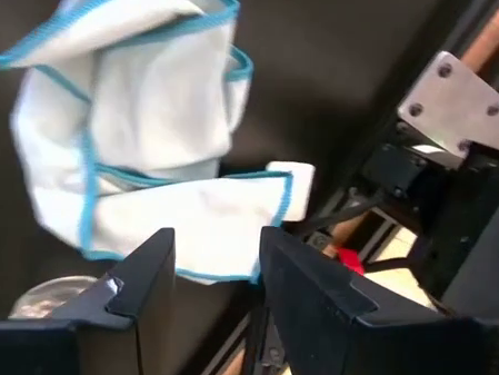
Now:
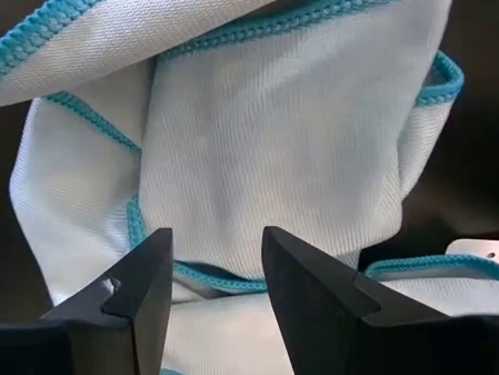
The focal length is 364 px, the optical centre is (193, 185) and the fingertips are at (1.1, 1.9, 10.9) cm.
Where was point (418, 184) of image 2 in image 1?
[241, 125]
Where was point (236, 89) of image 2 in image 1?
[141, 69]
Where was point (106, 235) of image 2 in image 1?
[70, 152]
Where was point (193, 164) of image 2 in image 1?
[120, 110]
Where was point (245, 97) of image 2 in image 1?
[146, 73]
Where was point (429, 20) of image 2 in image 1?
[221, 41]
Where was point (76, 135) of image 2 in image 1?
[54, 91]
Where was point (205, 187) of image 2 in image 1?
[127, 123]
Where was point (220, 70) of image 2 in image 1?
[133, 59]
